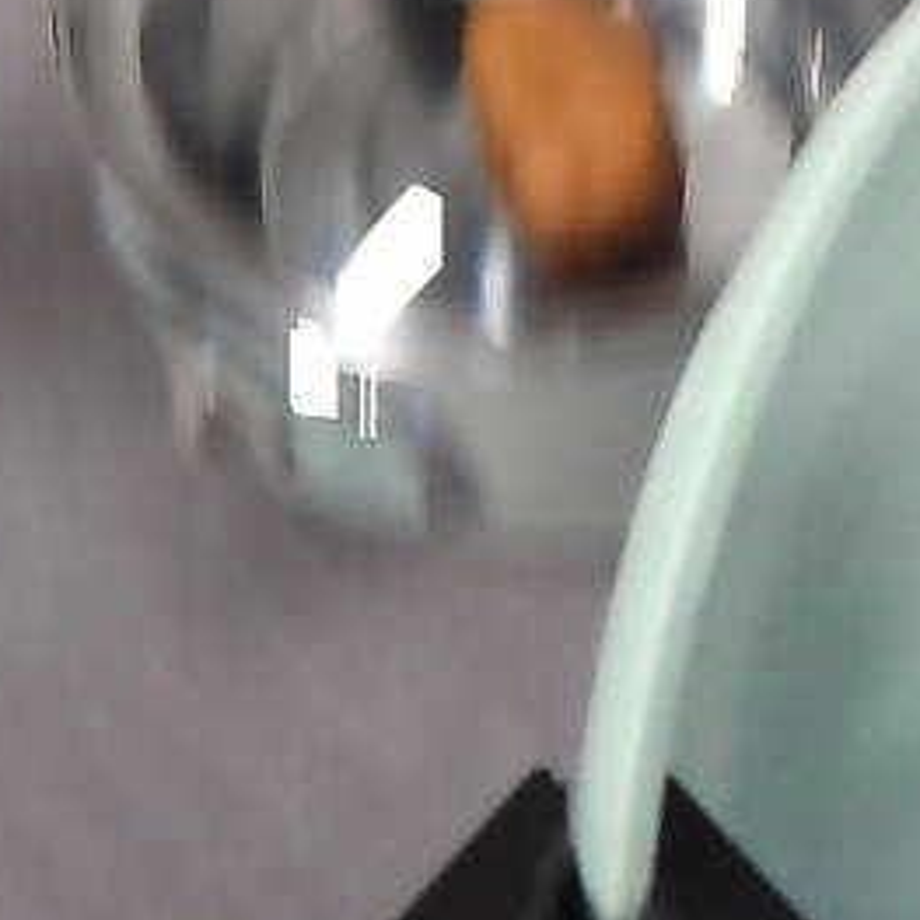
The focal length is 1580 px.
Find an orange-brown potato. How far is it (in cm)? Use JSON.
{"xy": [568, 78], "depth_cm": 40.8}
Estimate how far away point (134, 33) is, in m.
0.402
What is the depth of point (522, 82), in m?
0.411
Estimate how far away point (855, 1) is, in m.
0.434
